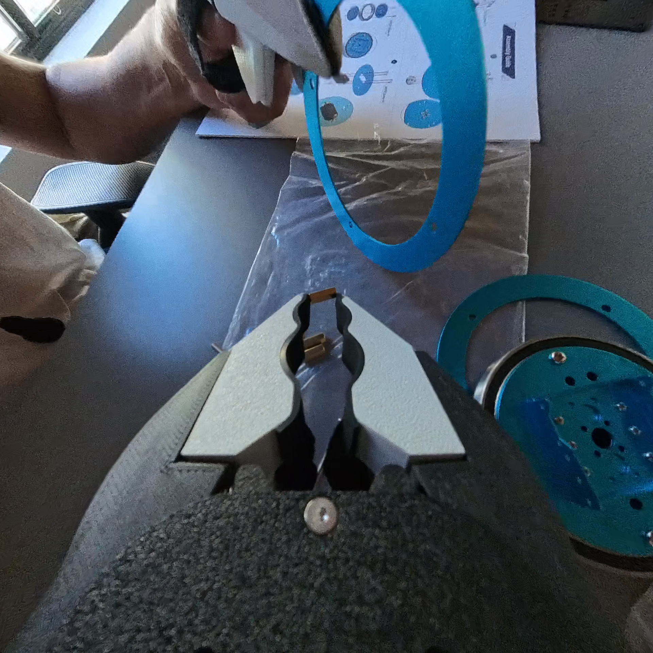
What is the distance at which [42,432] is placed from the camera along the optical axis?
0.172 metres

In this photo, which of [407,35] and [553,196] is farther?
[407,35]

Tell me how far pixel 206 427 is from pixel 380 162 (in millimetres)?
224

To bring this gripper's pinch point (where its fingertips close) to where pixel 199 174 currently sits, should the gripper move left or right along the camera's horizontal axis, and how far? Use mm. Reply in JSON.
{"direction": "left", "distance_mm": 110}

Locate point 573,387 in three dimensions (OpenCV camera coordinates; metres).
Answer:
(0.112, 0.028, 0.125)

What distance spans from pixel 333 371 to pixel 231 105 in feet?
0.710

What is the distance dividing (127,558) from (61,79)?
0.479 metres

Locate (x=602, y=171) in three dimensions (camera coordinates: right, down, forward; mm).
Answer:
(187, -105, 186)

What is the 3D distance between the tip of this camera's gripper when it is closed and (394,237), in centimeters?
7.7

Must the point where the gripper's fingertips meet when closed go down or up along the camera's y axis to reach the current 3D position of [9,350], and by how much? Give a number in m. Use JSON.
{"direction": "down", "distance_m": 0.038}

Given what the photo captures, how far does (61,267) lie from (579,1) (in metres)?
0.613

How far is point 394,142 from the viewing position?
0.723 feet

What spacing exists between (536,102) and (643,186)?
102mm

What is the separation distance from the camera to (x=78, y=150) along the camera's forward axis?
347mm

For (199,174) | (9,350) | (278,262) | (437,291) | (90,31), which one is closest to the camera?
(437,291)

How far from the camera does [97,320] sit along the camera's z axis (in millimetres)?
198

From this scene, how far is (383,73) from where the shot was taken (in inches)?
9.89

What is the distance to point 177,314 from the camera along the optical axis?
7.50 inches

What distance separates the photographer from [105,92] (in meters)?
0.284

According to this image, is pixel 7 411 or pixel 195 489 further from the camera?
pixel 7 411

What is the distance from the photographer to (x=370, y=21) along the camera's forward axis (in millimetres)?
278

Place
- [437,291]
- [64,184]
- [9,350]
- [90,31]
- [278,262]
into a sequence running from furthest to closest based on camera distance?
[90,31] → [64,184] → [9,350] → [278,262] → [437,291]

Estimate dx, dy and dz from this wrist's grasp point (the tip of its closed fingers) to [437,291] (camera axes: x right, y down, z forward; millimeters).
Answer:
(70, -7, 20)

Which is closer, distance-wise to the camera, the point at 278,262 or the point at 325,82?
the point at 278,262

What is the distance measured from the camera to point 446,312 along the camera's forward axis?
6.56 inches

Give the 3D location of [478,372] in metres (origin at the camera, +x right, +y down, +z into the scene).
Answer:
(0.084, 0.026, 0.152)

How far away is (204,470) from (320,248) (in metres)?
0.162
